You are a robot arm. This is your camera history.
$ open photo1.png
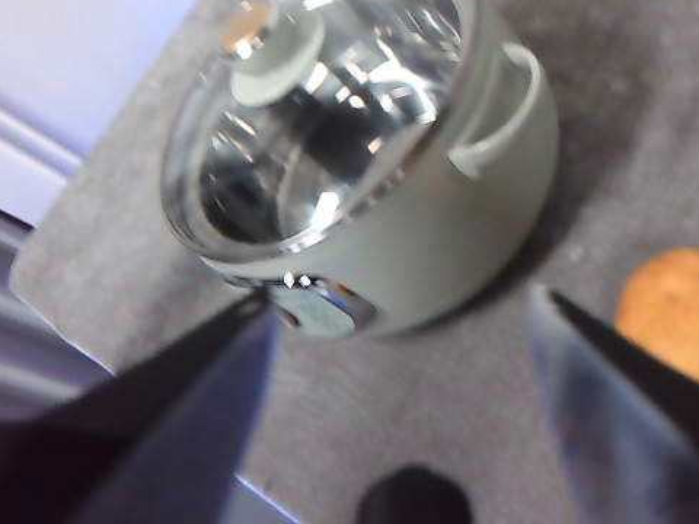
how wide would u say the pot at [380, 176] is 0.215 m
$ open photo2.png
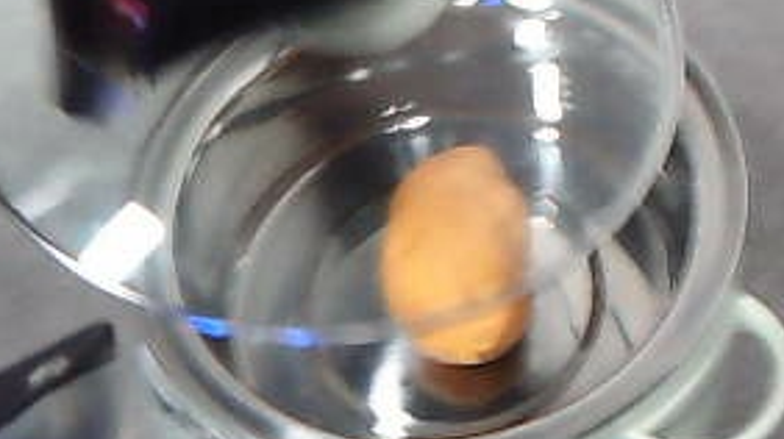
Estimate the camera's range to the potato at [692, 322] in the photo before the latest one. 0.293 m
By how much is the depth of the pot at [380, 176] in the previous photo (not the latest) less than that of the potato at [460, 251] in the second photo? 0.170 m
